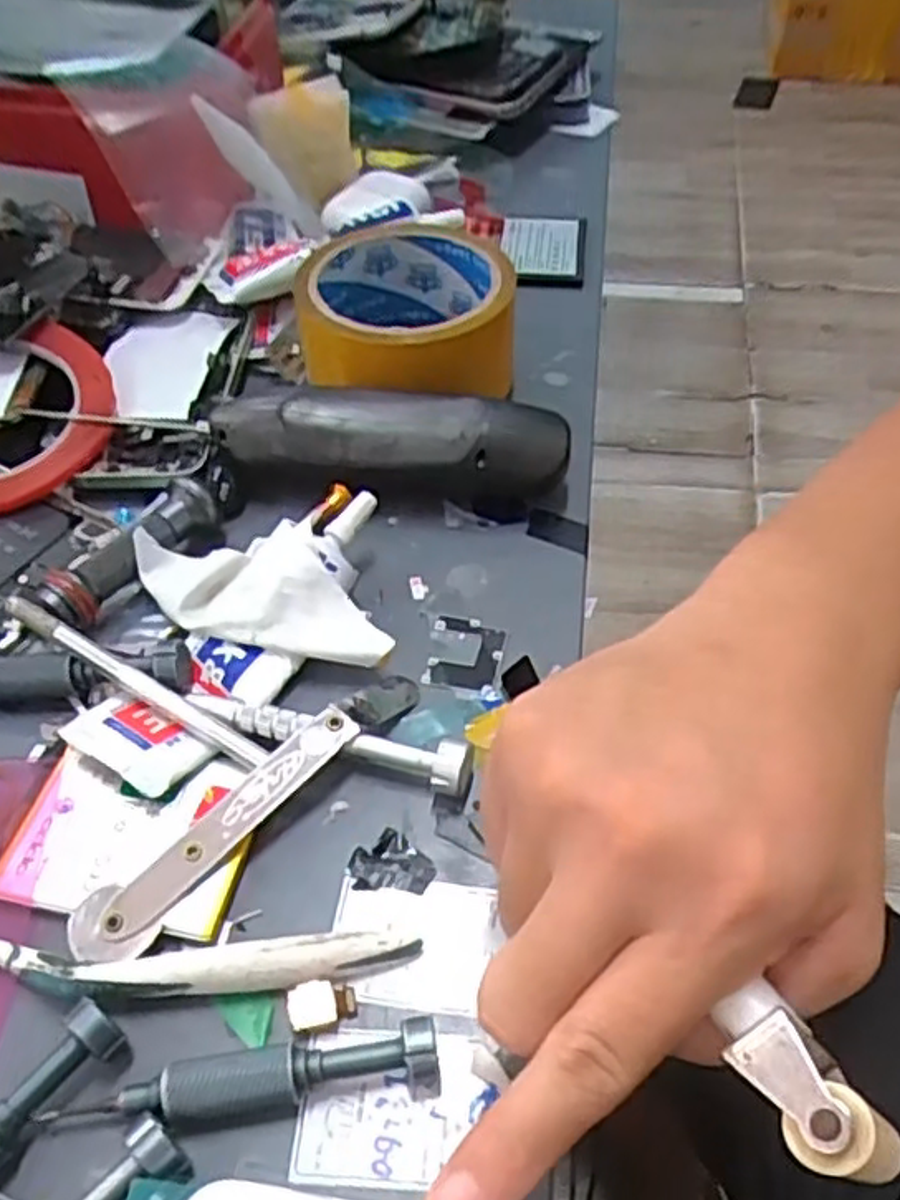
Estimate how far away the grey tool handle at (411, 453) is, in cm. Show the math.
Edges: (210, 426), (568, 460)
Real size across the view ≈ 14.8 cm
Size in the image = √((568 - 210)² + (460 - 426)²) = 360 px
Focal length ≈ 940 px
Depth = focal length × real size / size in the image = 940 × 14.8 / 360 = 38.6 cm
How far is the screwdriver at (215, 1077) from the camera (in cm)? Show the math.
Edges: (38, 1120), (436, 1051)
Real size across the view ≈ 10.7 cm
Size in the image = √((436 - 38)² + (1120 - 1051)²) = 404 px
Depth = focal length × real size / size in the image = 940 × 10.7 / 404 = 24.9 cm
